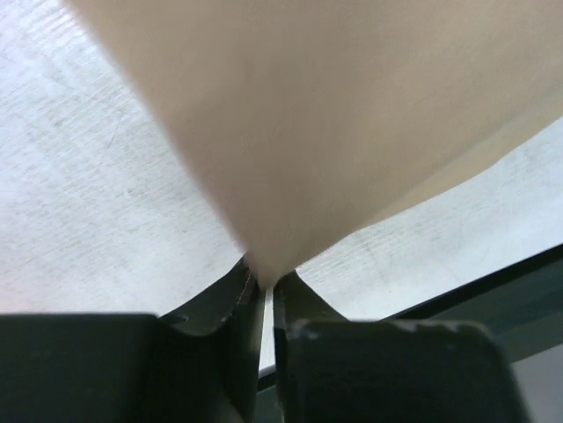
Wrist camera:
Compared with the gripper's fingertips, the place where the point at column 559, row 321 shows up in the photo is lower.
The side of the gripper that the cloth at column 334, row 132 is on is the right.
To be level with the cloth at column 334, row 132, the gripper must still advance 56 mm.
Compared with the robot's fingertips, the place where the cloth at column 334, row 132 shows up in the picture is higher.
